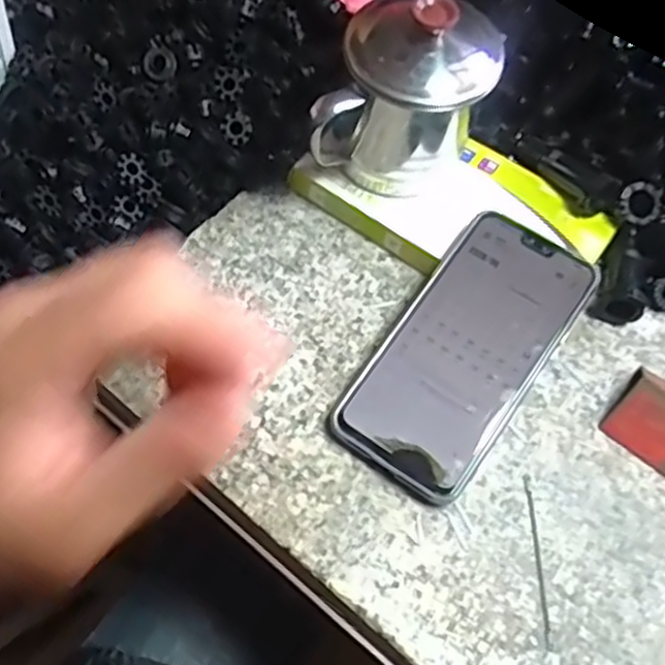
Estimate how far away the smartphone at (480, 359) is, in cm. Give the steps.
Edges: (540, 236), (385, 470)
True size across the view ~ 14.9 cm
Size in the image = sqrt((540 - 385)**2 + (470 - 236)**2) = 281 px
Focal length ~ 750 px
Depth = focal length * true size / size in the image = 750 * 14.9 / 281 = 39.8 cm
